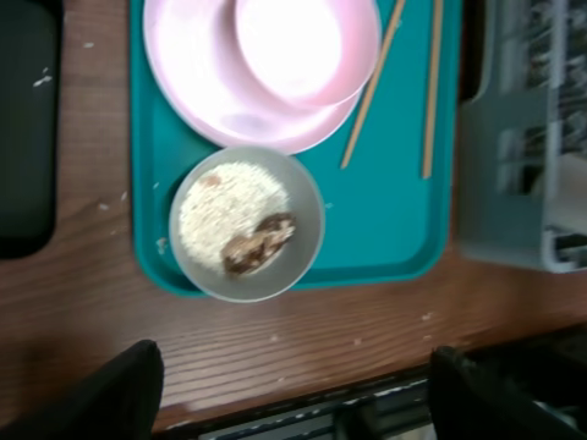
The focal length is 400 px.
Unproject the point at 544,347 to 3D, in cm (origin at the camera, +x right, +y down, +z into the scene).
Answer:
(29.3, 14.9, 45.6)

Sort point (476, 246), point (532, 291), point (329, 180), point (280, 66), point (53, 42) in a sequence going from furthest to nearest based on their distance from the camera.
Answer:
point (532, 291) > point (476, 246) > point (329, 180) > point (280, 66) > point (53, 42)

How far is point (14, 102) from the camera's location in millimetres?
276

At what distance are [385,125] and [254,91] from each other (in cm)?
13.8

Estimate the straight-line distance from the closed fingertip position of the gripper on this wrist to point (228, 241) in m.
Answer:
0.234

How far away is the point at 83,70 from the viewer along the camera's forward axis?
0.958 feet

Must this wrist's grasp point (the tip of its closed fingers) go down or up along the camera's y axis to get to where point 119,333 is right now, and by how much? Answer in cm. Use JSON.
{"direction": "down", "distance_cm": 5.7}

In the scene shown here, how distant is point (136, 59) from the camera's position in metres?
0.293

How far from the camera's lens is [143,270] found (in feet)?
1.023

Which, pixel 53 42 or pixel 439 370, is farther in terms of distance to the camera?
pixel 53 42

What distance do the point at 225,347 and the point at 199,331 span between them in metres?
0.028

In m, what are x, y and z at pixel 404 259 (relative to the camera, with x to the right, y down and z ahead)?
(0.115, 0.041, 0.410)

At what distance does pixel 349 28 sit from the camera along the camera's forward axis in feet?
1.101

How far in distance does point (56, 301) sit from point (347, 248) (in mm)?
249

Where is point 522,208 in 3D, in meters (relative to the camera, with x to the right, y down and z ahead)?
(0.213, -0.011, 0.364)

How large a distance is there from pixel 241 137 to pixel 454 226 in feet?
0.844

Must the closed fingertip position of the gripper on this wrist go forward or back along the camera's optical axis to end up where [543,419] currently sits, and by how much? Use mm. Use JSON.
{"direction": "back", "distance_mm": 35}

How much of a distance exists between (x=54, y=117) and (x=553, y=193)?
0.406m

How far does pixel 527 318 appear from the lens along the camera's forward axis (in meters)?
0.491

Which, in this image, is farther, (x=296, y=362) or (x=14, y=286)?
(x=296, y=362)

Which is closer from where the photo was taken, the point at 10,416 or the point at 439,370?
the point at 439,370

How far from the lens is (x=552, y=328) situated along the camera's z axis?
510mm

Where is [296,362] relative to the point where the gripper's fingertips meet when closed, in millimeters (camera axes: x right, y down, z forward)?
(3, 102, 283)

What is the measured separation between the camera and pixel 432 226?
16.31 inches

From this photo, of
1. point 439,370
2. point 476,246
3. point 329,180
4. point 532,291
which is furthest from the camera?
point 532,291

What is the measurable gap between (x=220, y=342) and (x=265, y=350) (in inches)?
1.72

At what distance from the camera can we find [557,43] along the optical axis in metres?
0.331
